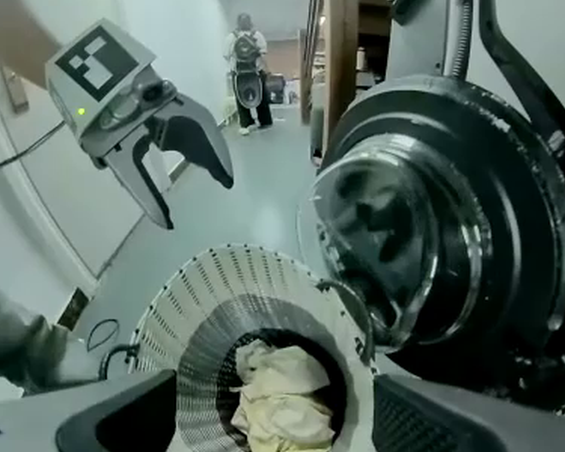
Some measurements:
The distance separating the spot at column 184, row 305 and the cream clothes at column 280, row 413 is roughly 30.6 centimetres.
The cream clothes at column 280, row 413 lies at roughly 36.9 centimetres from the camera.
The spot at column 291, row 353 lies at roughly 49.5 centimetres from the camera.
